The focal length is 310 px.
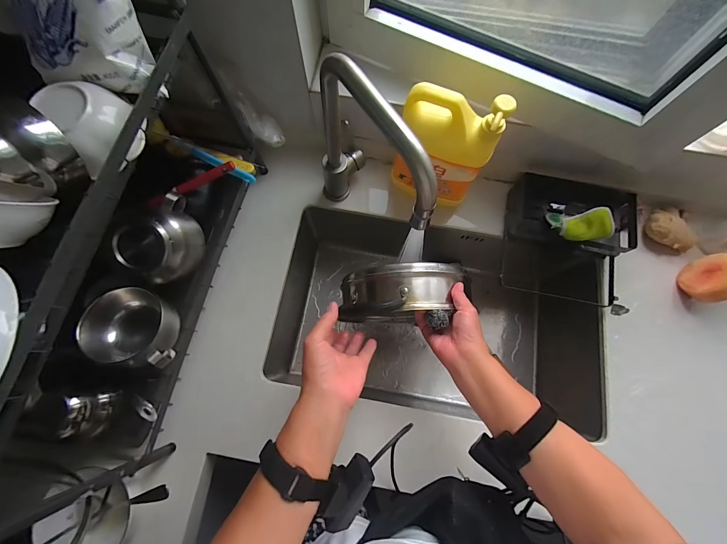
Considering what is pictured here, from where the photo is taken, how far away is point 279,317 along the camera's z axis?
595 millimetres

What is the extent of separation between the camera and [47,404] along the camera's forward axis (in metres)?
0.41

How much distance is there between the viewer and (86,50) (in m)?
0.29

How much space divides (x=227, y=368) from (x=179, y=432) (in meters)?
0.12

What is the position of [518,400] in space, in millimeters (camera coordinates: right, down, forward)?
(178, 148, 354)

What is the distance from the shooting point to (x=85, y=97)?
28.9 centimetres

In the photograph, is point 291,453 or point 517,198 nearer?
point 291,453

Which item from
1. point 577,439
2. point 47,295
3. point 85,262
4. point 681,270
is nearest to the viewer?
point 47,295

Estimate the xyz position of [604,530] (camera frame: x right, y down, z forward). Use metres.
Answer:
(0.217, 0.233, 0.278)

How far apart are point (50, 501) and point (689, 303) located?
0.98m

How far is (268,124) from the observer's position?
0.56 metres

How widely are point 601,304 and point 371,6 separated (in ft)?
2.13

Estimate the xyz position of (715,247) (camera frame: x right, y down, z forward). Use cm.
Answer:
(67.5, -4.7, 59.2)

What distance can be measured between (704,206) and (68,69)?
96.8 cm

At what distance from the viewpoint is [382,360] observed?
751 millimetres

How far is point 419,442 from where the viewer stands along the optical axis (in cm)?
49.7

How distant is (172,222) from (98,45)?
8.68 inches

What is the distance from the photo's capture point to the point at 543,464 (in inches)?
12.63

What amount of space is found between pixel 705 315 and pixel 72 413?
101.9cm

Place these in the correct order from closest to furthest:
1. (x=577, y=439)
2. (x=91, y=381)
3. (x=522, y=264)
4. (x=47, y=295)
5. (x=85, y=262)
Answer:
(x=47, y=295) < (x=85, y=262) < (x=577, y=439) < (x=91, y=381) < (x=522, y=264)

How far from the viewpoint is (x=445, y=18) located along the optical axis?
47.0 cm

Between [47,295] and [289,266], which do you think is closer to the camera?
[47,295]
